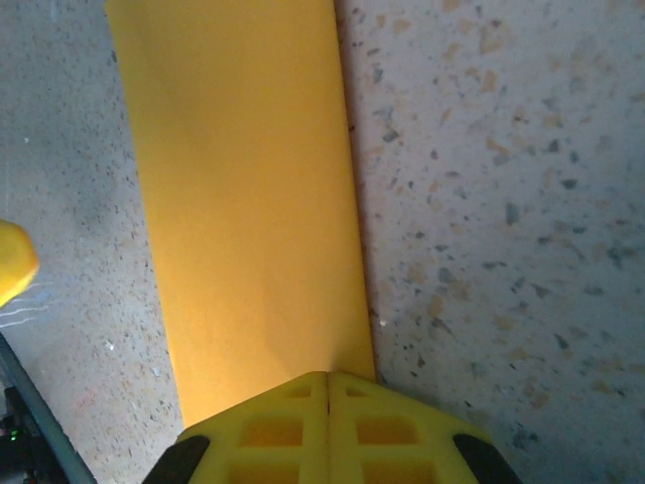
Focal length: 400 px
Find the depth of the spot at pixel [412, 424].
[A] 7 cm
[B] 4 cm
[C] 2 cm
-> [A] 7 cm
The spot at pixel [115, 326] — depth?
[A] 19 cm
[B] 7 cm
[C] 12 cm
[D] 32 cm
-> [A] 19 cm
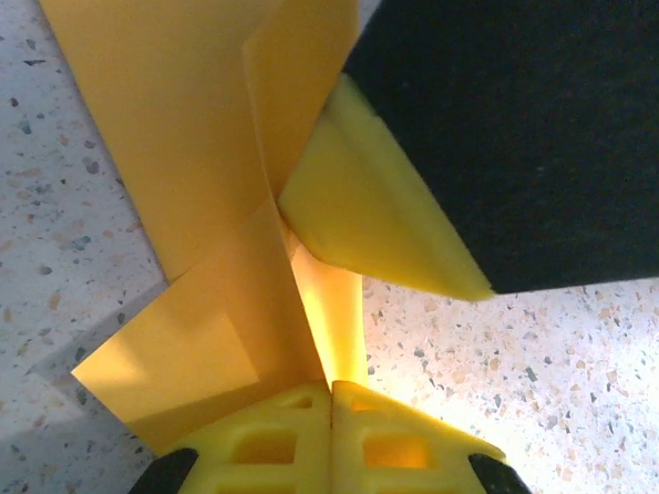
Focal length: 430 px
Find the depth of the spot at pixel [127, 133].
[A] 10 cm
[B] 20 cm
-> [A] 10 cm
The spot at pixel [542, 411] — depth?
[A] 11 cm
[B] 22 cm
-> [A] 11 cm
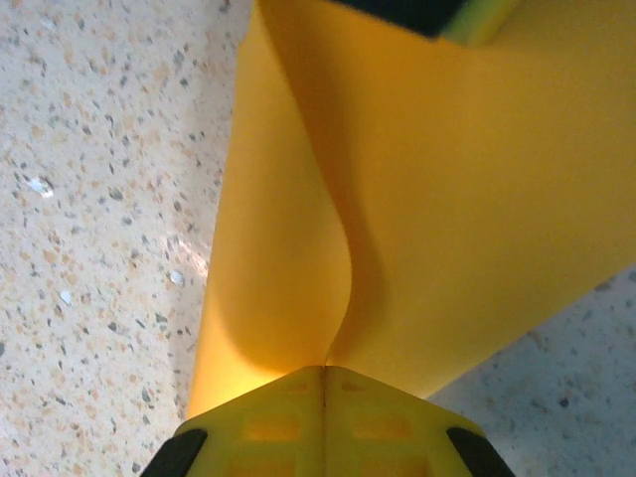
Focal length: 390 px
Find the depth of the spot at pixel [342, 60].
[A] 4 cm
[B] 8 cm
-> [B] 8 cm
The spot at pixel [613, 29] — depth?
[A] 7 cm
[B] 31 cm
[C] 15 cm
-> [A] 7 cm
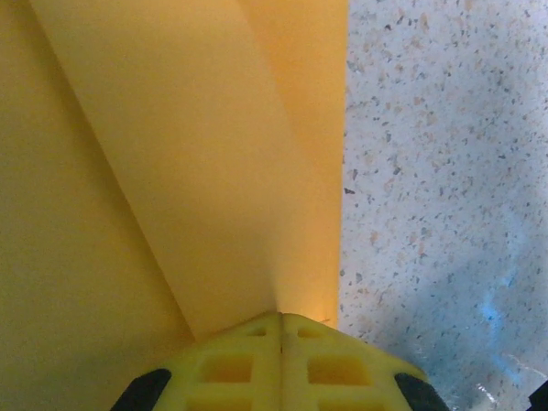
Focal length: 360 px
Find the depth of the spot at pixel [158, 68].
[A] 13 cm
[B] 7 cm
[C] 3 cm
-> [B] 7 cm
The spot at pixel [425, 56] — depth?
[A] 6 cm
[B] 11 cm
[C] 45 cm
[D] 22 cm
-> [B] 11 cm
